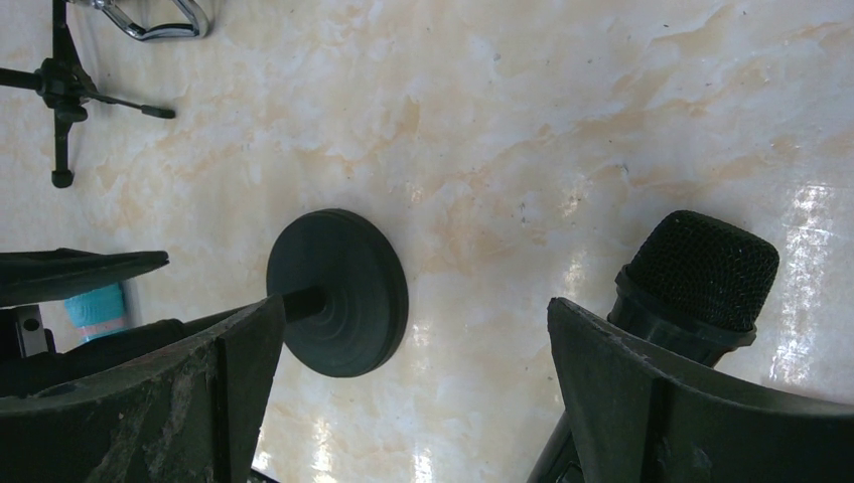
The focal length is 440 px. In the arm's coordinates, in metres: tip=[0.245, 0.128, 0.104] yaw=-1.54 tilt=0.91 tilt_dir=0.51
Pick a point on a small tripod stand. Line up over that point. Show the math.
Small tripod stand: at (60, 83)
Where the gripper would land: (508, 270)
Offset right in the image ≈ -0.385 m
Offset up in the image ≈ 0.138 m
Image right, in the arm's axes = (cos(yaw), sin(yaw)) = (cos(-1.54), sin(-1.54)) = (0.031, -1.000)
Image up, in the arm's axes = (-sin(yaw), cos(yaw)) = (1.000, 0.031)
Move = offset right · image right + offset up · image up = -0.385 · (0.031, -1.000) + 0.138 · (1.000, 0.031) = (0.126, 0.389) m
New position = tip + move = (0.245, 0.128) + (0.126, 0.389) = (0.371, 0.517) m
Length of the move = √(0.126² + 0.389²) = 0.409 m
Lined up before moving (within 0.02 m)? 0.409 ≥ 0.02, so no
